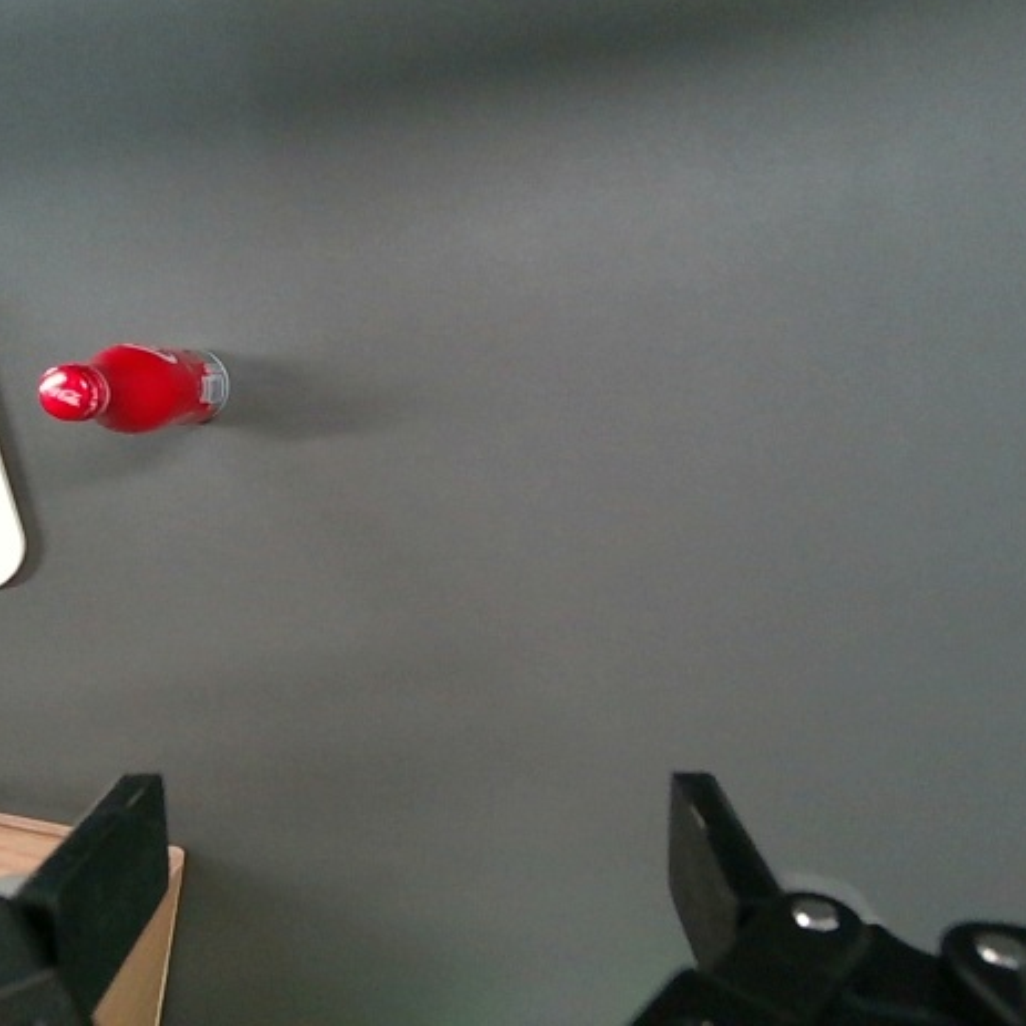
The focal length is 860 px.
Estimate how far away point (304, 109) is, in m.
0.574
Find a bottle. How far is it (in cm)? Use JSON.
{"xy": [134, 388], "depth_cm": 46.7}
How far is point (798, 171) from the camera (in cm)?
57.6
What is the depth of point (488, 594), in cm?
62.1
